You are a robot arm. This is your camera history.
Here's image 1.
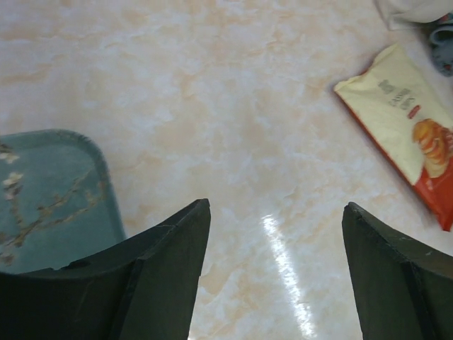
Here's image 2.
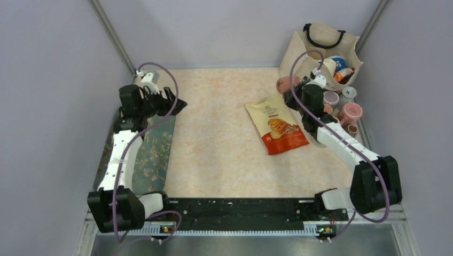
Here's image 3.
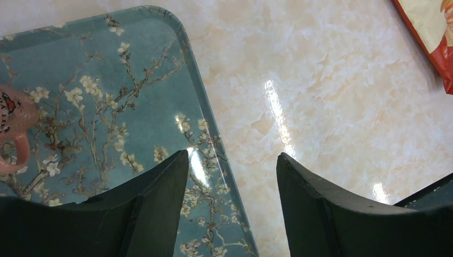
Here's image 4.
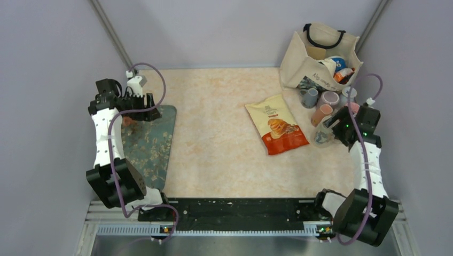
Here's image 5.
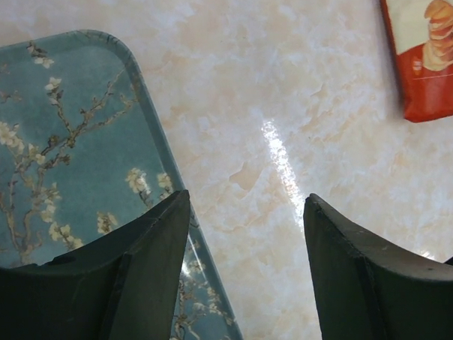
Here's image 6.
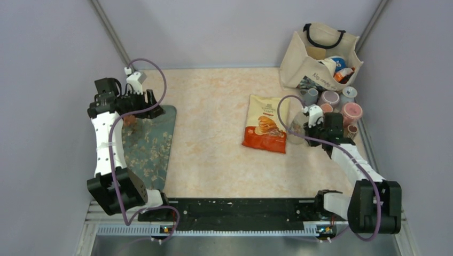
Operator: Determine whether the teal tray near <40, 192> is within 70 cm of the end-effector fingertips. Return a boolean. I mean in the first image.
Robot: true
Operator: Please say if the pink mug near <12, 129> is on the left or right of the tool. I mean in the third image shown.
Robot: left
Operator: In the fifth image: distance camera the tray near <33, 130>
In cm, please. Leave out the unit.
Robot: 31.2
